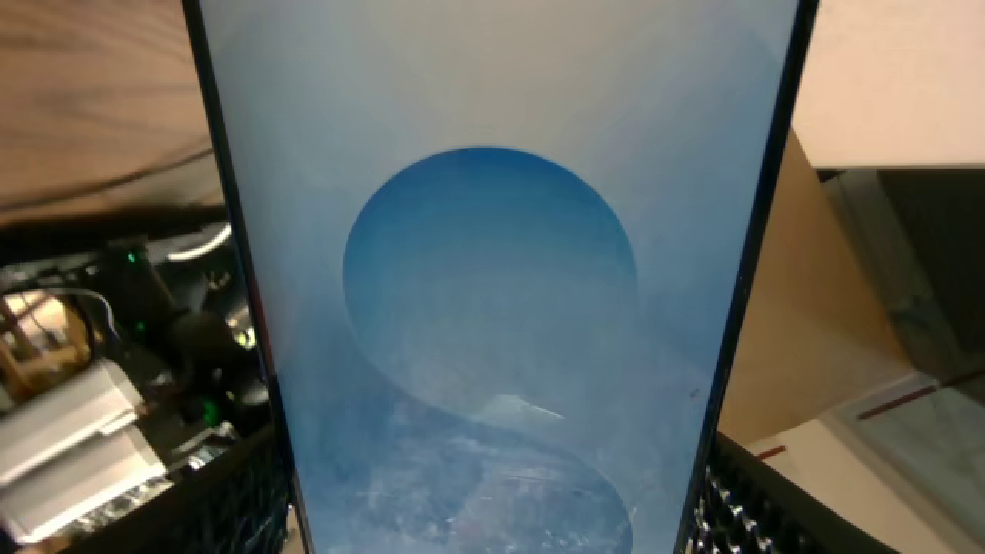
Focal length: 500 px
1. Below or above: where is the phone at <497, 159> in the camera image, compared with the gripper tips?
The phone at <497, 159> appears above the gripper tips in the camera image.
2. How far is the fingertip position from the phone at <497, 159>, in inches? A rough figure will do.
2 in in a straight line.
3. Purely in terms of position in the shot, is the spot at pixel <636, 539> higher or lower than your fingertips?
In the shot, the spot at pixel <636, 539> appears lower than the fingertips.
